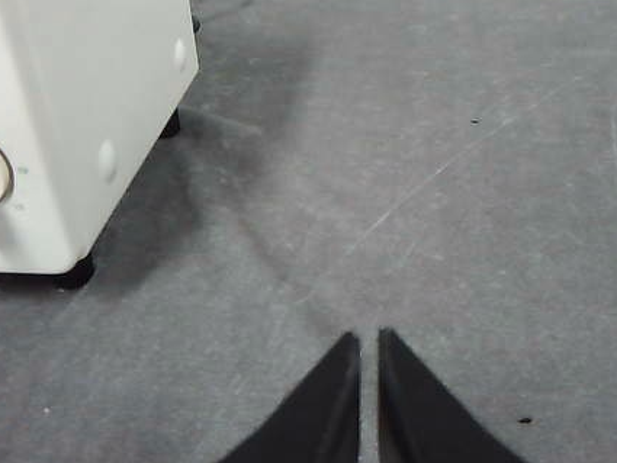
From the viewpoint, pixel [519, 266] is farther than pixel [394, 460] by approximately 215 mm.
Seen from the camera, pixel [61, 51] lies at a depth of 253 mm.
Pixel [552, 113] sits 443 mm from the camera.
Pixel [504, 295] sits 299 mm from the camera.
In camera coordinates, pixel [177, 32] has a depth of 384 mm.
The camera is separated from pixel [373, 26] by 583 mm.
